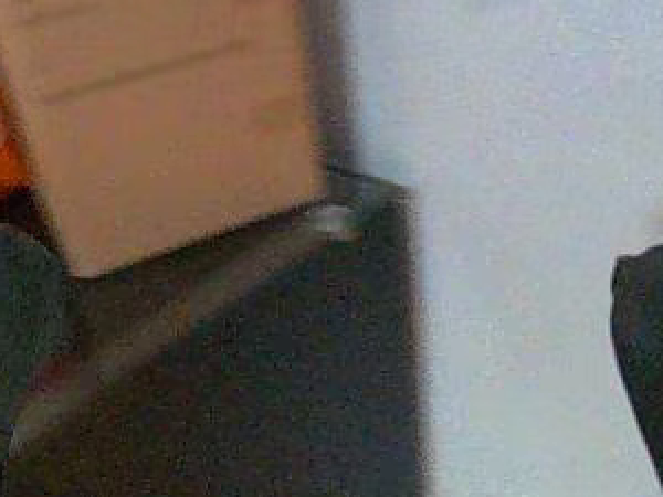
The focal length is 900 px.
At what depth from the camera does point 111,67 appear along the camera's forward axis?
51.5 centimetres

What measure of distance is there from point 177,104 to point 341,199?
5.51 inches

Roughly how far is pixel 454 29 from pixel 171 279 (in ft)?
0.765

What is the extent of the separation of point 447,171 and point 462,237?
0.168 feet

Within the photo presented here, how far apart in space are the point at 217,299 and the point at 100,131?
4.86 inches

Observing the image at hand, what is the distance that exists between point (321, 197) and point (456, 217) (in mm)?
94

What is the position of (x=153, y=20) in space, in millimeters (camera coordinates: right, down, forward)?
(-103, -132, 511)

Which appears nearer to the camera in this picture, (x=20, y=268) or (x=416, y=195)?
(x=20, y=268)

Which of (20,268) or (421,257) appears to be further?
(421,257)

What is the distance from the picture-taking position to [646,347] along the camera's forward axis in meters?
0.095

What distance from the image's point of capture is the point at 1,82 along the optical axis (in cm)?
54.9

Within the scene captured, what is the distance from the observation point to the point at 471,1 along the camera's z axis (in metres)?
0.534

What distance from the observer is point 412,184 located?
2.122 feet

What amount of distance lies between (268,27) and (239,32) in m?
0.019

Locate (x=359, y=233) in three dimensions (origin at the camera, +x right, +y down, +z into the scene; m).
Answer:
(0.017, -0.011, 0.612)

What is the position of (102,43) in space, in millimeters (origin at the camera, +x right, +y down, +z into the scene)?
(-132, -118, 506)

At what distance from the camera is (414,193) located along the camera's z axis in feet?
2.129

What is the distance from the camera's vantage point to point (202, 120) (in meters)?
0.556

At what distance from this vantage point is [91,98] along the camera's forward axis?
0.520m

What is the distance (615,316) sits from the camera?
0.106 m
